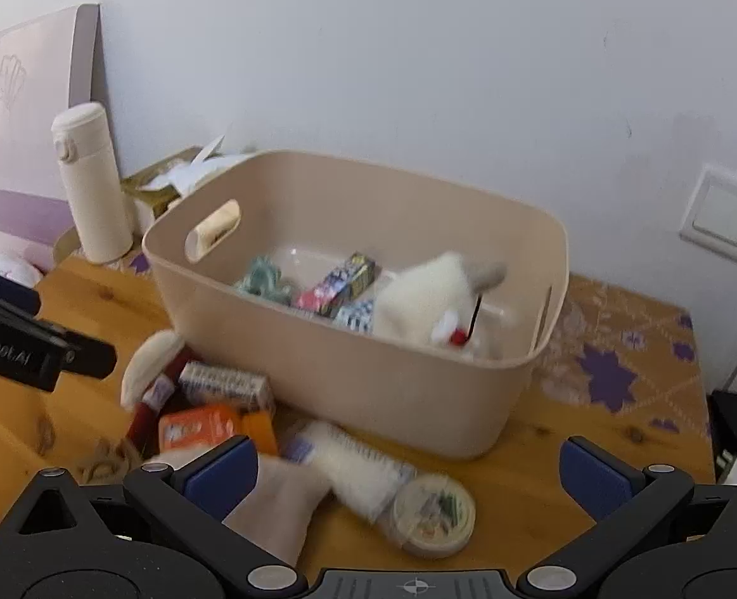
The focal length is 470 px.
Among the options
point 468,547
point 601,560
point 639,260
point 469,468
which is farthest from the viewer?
point 639,260

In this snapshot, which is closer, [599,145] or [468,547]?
[468,547]

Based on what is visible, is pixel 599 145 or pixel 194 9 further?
pixel 194 9

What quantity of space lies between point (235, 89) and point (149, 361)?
35.6cm

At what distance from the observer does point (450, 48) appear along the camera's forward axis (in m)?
0.409

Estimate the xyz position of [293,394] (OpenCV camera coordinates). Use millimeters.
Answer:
(-54, 66, 322)

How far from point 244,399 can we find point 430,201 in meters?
0.231

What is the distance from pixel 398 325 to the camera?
0.274 meters

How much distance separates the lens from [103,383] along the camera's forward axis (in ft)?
1.162

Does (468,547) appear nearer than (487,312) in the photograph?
Yes

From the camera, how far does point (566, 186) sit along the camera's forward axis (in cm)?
44.7

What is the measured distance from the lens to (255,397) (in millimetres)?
303

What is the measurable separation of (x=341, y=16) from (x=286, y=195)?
198 millimetres

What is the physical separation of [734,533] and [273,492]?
230 millimetres

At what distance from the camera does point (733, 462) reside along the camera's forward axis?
0.338 metres

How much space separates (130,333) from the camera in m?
0.401

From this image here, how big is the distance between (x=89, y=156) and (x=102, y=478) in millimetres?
314

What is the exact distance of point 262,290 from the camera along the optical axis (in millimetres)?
390

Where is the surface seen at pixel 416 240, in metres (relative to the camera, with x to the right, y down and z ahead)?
(0.044, -0.055, 0.434)

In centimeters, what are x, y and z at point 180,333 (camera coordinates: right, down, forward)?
(-14.6, 2.4, 34.1)

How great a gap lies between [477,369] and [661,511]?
170mm

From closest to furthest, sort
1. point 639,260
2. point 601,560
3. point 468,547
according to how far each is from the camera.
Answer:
point 601,560
point 468,547
point 639,260

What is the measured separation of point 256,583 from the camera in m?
0.055
